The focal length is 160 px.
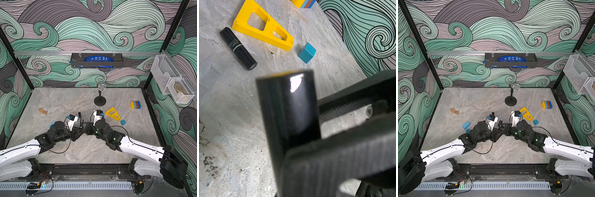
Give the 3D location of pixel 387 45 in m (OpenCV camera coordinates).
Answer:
(0.327, -0.177, 0.569)

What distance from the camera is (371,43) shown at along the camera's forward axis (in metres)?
0.598

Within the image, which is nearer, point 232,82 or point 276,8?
point 232,82

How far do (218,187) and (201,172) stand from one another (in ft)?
0.085

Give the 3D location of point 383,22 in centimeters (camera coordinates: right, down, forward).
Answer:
(30.0, -24.6, 55.2)

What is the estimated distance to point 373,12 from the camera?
561 mm

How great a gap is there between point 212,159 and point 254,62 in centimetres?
15.8

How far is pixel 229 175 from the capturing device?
0.216 metres

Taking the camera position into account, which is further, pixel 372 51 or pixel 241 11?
pixel 372 51

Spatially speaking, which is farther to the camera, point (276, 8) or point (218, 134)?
point (276, 8)

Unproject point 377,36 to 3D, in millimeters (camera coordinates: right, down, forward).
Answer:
(293, -211, 577)

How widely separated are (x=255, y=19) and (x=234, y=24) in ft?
0.217

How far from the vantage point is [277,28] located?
0.381 metres

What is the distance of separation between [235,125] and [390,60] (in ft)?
1.876

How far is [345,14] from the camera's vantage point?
61.8 centimetres

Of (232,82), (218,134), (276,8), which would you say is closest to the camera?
(218,134)

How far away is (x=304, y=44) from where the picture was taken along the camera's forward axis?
0.437 metres

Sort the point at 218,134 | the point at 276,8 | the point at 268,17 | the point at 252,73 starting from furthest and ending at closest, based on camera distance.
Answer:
the point at 276,8 > the point at 268,17 > the point at 252,73 > the point at 218,134

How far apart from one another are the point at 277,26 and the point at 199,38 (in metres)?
0.165

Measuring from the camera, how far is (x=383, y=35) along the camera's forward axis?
56.5 centimetres

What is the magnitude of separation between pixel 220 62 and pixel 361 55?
0.533 meters

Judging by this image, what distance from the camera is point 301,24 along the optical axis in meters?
0.470

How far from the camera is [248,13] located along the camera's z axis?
0.342 meters
